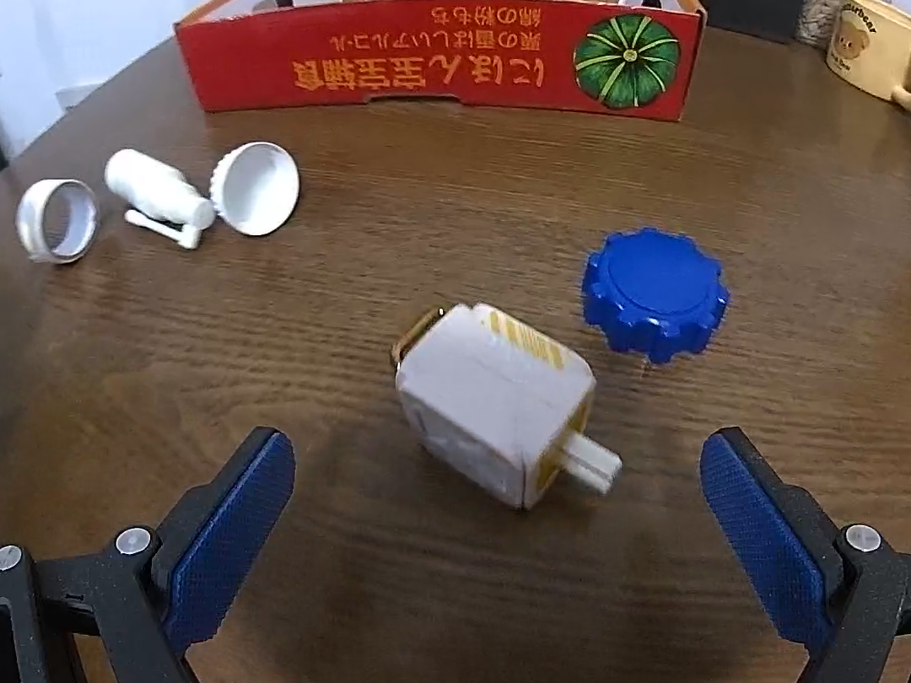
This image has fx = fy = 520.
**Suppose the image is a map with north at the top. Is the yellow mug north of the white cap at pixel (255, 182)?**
yes

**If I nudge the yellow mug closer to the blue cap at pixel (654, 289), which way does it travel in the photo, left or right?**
left

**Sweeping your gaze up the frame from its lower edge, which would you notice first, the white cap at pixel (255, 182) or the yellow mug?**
the white cap

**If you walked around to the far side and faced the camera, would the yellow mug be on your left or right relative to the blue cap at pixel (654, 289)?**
left

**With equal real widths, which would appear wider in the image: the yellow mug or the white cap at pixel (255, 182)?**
the white cap

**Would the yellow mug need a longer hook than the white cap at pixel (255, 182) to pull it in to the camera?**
yes

